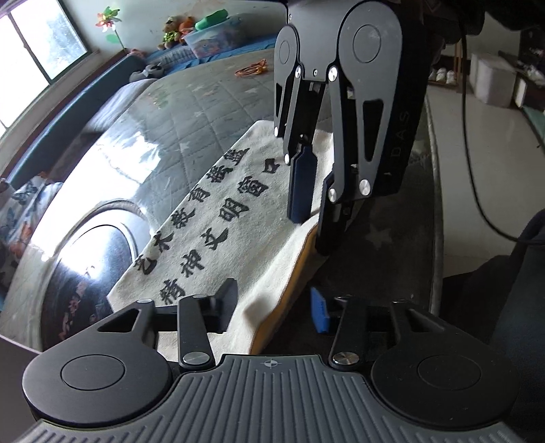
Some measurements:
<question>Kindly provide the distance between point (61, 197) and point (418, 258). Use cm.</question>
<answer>Estimated: 59 centimetres.</answer>
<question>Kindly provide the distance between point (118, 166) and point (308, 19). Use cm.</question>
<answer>Estimated: 37 centimetres.</answer>
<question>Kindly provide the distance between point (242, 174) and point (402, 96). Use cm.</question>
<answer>Estimated: 18 centimetres.</answer>
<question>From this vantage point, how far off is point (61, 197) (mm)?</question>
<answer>It's roughly 394 millimetres from the lens.</answer>
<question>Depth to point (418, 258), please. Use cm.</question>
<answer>Somewhere near 14 centimetres.</answer>
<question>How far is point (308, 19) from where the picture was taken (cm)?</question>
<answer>That's 10 centimetres.</answer>
